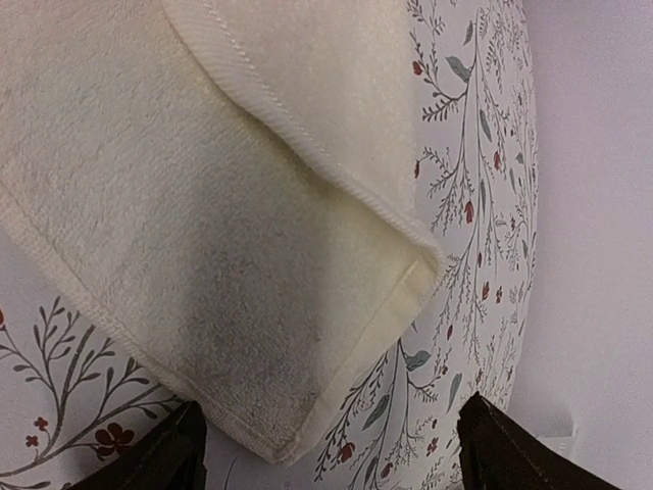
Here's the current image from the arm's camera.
(1) Ignoring left-right and up-down, how far ahead of the fingers along the tool axis is the towel at 211,194?
Solution: About 3.0 centimeters.
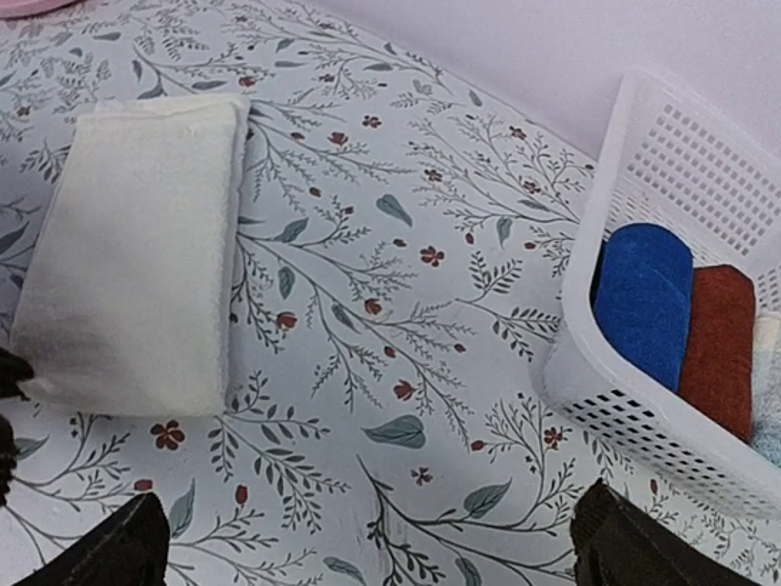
(2) Ignoring left-right and up-down, how far ahead of the fingers along the tool axis is the cream towel at 123,309?
Solution: About 16.2 centimeters.
